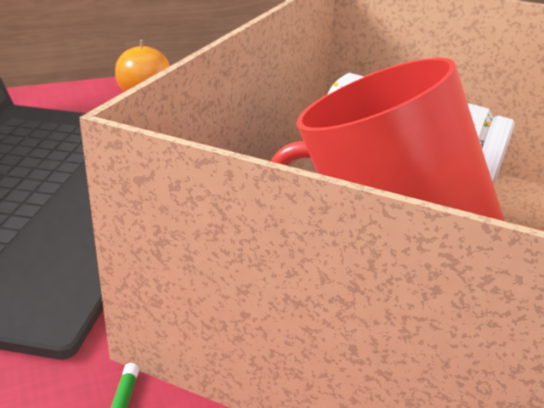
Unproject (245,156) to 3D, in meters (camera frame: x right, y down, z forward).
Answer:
(-0.012, -0.022, 0.297)

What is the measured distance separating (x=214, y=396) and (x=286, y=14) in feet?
1.013

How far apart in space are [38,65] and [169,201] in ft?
2.359

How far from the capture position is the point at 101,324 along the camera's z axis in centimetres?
44.2

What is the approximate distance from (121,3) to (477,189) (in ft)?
2.461

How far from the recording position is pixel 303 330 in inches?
13.00

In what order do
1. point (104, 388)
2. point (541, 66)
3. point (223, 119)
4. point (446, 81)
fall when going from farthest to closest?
1. point (541, 66)
2. point (223, 119)
3. point (104, 388)
4. point (446, 81)

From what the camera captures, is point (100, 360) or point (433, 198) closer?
point (433, 198)

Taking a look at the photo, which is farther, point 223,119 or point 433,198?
point 223,119

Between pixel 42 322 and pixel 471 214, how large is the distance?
0.292 meters

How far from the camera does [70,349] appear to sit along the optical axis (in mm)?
410

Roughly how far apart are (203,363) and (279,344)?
0.059 m

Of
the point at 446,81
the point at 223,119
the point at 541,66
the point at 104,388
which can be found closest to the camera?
the point at 446,81

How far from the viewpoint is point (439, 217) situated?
26.7cm

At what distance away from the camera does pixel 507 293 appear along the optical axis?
0.270m

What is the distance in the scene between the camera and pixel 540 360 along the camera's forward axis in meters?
0.279

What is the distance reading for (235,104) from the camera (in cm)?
48.2

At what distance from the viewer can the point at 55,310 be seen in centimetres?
43.4

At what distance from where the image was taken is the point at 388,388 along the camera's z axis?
0.325 m

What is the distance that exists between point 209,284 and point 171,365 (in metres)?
0.078

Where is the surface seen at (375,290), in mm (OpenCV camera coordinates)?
(48, 40, 299)

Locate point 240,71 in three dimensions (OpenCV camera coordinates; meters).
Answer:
(-0.023, -0.097, 0.474)
